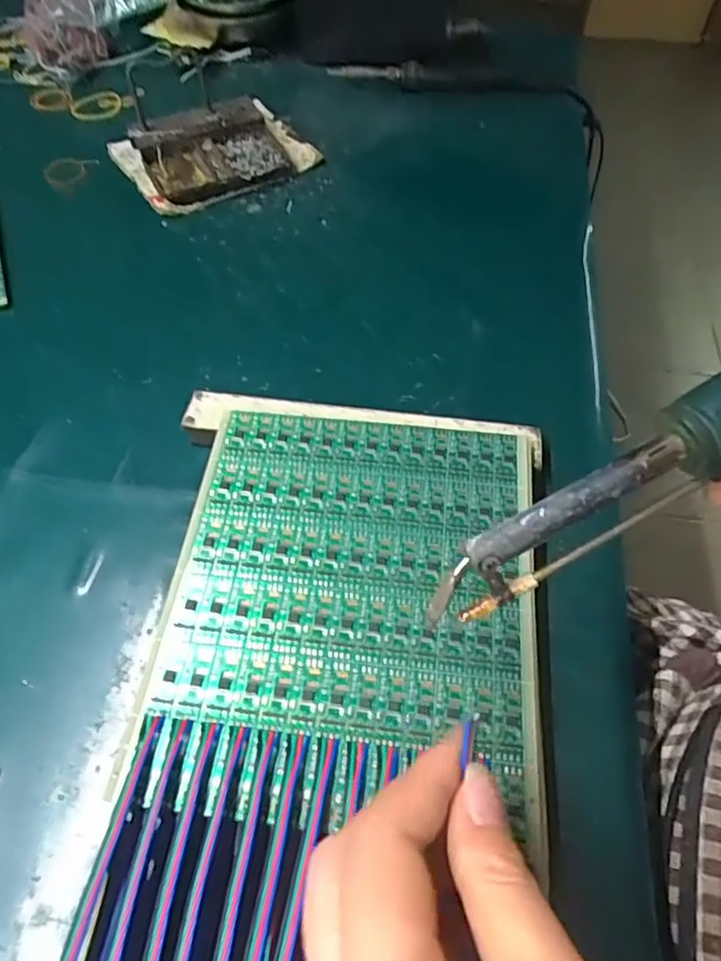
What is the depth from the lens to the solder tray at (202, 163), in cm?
51.7
